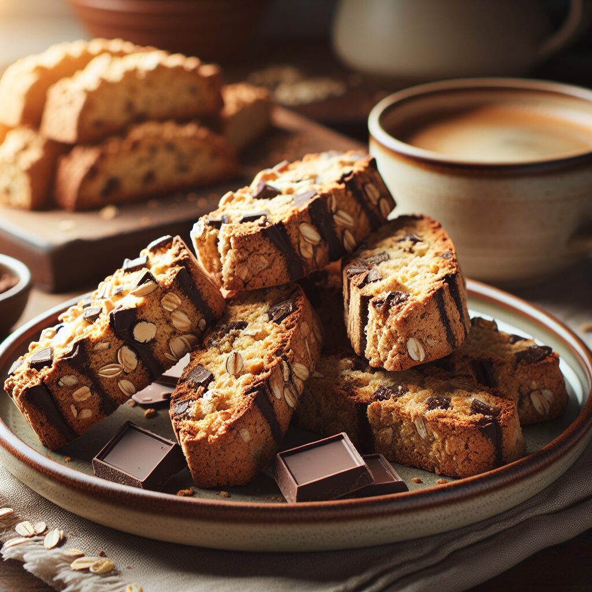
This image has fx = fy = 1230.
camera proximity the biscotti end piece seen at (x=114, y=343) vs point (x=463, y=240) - the biscotti end piece seen at (x=114, y=343)
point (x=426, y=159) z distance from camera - 20.3 inches
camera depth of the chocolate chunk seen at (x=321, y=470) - 15.0 inches
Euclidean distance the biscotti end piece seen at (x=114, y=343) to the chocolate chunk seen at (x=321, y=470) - 3.3 inches
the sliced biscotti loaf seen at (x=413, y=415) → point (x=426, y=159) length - 6.0 inches
